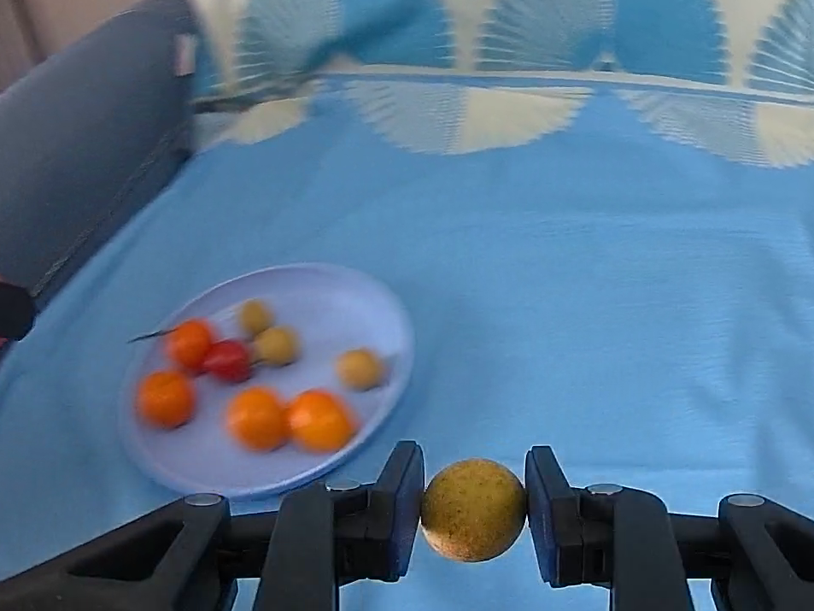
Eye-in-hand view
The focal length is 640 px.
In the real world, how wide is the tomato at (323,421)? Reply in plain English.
3.9 centimeters
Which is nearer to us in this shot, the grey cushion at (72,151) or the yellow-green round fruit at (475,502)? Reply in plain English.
Pretty sure it's the yellow-green round fruit.
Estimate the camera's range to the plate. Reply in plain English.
It's 44.3 centimeters away.
